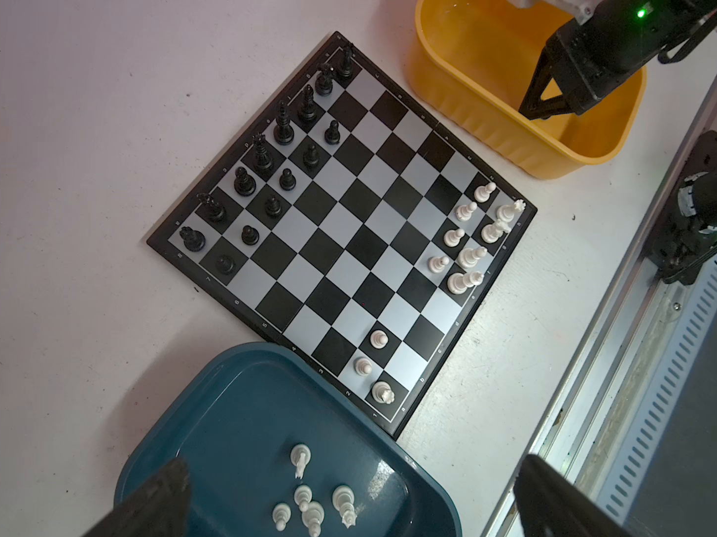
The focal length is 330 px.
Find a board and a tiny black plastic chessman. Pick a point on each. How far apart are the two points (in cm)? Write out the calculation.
Board: pixel (333, 278), depth ≈ 31.8 cm
Tiny black plastic chessman: pixel (284, 134), depth ≈ 31.6 cm
Offset in the image plane ≈ 13.7 cm
Depth offset = 31.8 - 31.6 = 0.2 cm
Total distance = sqrt(offset in the image plane^2 + depth offset^2) = sqrt(13.7^2 + 0.2^2) = 13.7 cm
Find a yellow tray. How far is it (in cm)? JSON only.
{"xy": [481, 40], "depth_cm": 39.5}
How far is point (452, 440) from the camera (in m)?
0.34
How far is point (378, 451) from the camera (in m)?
0.31
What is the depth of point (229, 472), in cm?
29.4
